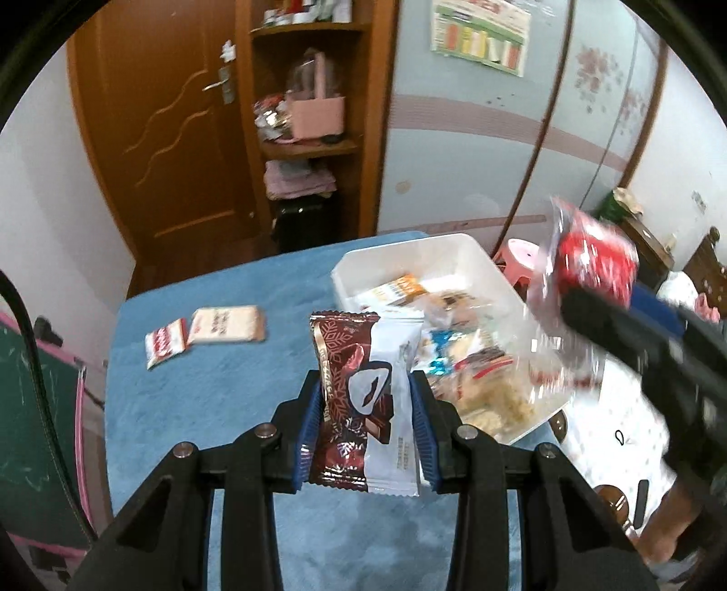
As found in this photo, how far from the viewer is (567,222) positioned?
0.286 ft

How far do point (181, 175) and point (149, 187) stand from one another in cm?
19.9

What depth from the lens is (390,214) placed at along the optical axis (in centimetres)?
98.6

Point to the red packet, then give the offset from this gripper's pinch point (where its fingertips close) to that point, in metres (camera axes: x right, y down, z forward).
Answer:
(591, 268), offset (0.083, -0.049, -0.056)

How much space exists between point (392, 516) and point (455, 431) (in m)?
0.275

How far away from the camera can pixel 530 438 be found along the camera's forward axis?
1.036 feet

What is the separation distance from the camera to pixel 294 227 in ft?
3.712

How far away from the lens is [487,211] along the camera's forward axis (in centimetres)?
113.2

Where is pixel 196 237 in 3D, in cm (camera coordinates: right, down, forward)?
(-96.2, -41.4, 138.6)

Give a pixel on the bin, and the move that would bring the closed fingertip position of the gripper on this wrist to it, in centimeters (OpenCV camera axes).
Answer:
(409, 248), offset (7.5, -12.8, 29.1)

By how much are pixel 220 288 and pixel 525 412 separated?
500mm

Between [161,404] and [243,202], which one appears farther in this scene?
[243,202]

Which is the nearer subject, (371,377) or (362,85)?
(371,377)

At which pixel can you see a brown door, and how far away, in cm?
(173,137), 91.0 cm

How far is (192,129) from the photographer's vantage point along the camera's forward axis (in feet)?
3.054

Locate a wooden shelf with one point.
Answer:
(309, 150)

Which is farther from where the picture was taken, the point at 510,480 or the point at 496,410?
the point at 496,410

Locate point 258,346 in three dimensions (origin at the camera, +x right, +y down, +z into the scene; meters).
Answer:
(-0.151, 0.055, 0.387)

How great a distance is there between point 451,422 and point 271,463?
2.24 inches

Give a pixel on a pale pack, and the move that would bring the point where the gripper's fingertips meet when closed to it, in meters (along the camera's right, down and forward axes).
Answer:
(227, 324), offset (-0.201, -0.011, 0.258)

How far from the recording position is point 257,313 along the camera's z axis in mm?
411

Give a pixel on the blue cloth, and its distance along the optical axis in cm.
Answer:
(205, 387), 34.1 cm

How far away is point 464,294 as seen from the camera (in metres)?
0.408
